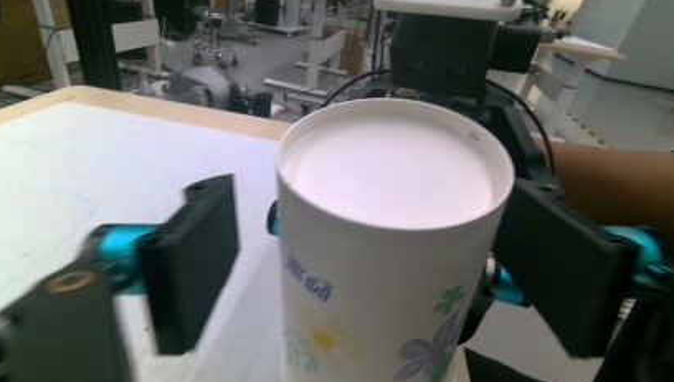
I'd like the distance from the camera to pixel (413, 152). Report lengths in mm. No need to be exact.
~89 millimetres
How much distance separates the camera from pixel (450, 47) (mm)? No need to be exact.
~143 millimetres
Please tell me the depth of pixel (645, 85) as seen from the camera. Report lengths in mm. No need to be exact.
~4375 millimetres
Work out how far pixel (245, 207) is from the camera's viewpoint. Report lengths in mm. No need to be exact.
~349 millimetres
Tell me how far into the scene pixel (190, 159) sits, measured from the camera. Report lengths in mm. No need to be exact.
~410 millimetres
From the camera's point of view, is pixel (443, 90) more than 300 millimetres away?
no
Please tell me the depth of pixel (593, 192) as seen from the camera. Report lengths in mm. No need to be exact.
~254 millimetres
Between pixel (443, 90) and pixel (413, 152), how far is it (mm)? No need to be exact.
~86 millimetres
